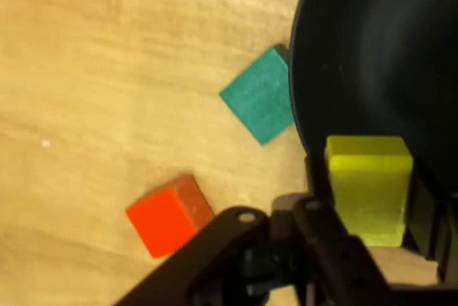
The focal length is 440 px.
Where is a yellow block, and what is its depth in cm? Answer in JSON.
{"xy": [368, 190], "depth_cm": 15.4}
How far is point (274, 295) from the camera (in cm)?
30.2
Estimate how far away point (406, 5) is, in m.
0.233
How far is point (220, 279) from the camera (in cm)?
9.8
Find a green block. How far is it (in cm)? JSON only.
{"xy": [260, 99], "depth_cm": 23.4}
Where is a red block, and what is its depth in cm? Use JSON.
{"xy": [162, 224], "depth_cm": 26.7}
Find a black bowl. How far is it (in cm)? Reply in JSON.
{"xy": [320, 51], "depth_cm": 20.9}
